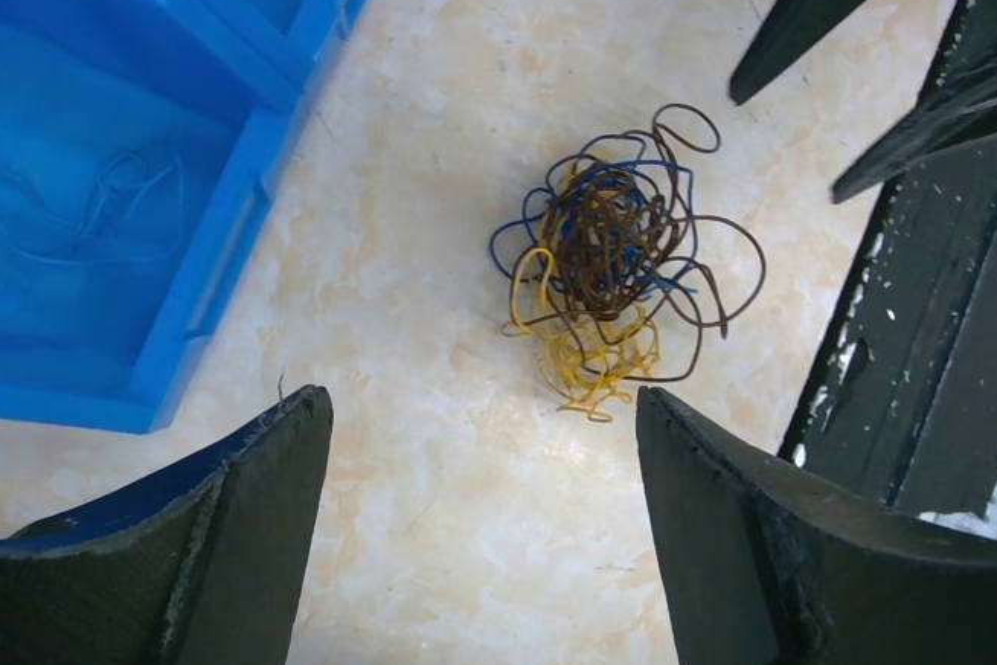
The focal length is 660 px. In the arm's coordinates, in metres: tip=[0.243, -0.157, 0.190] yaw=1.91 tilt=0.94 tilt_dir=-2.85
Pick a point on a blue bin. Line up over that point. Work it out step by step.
Blue bin: at (55, 151)
Spot straight below the gripper: (458, 385)
Gap right in the image ≈ -0.190 m
Gap up in the image ≈ 0.107 m
Image right, in the arm's axes = (cos(yaw), sin(yaw)) = (cos(1.91), sin(1.91)) = (-0.333, 0.943)
Image up, in the arm's axes = (-sin(yaw), cos(yaw)) = (-0.943, -0.333)
Move = gap right * image right + gap up * image up = -0.190 * (-0.333, 0.943) + 0.107 * (-0.943, -0.333) = (-0.038, -0.215) m
New position = tip + move = (0.243, -0.157) + (-0.038, -0.215) = (0.205, -0.372) m
Distance to move = sqrt((-0.038)^2 + (-0.215)^2) = 0.218 m
Already lined up (within 0.02 m)? 0.218 >= 0.02, so no
